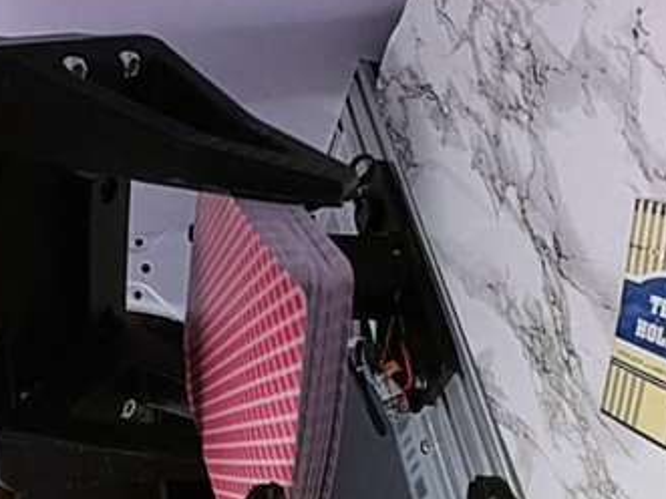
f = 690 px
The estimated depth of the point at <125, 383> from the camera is 7.4 inches.
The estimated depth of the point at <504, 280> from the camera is 15.1 inches.
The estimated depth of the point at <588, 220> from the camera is 12.3 inches.
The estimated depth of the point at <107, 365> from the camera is 7.4 inches.
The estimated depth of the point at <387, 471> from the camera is 20.8 inches.
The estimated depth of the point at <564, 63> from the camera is 13.0 inches.
